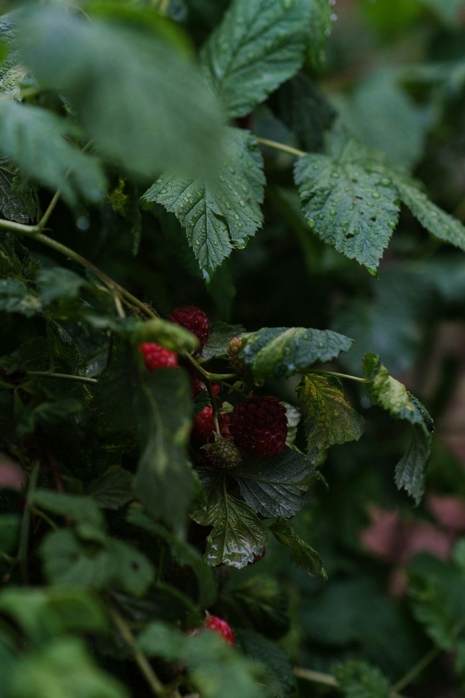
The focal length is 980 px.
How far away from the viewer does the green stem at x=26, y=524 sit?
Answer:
about 30.4 centimetres
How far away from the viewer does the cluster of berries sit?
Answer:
about 34.7 centimetres
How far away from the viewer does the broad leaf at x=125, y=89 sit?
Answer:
about 25.4 centimetres
